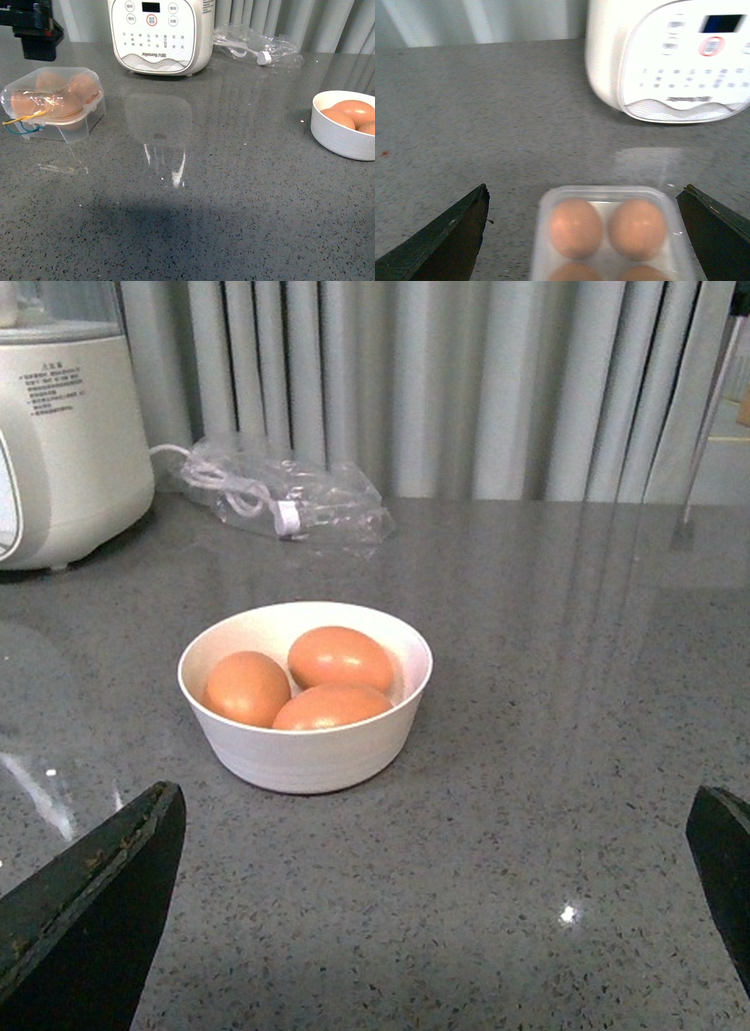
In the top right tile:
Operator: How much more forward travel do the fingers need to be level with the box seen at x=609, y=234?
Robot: 0.035 m
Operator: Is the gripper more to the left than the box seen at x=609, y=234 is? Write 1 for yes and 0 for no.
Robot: 1
